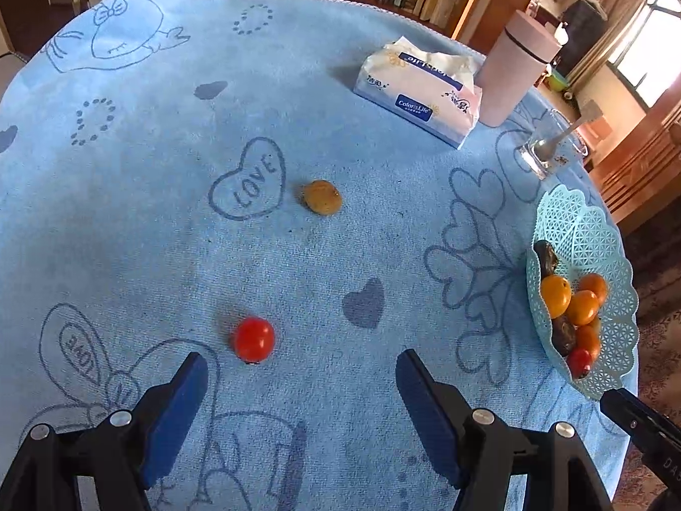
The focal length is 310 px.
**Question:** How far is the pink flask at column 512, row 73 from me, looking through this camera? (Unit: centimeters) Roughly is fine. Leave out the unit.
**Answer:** 23

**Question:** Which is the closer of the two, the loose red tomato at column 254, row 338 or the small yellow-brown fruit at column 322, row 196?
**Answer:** loose red tomato

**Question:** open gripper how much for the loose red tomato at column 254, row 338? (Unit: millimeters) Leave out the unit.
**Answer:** 27

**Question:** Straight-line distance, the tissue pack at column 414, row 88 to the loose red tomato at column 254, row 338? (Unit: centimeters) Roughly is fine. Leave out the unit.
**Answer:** 27

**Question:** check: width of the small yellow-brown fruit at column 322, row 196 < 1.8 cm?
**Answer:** no

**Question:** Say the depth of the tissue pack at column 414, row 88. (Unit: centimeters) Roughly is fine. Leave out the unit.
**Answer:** 25

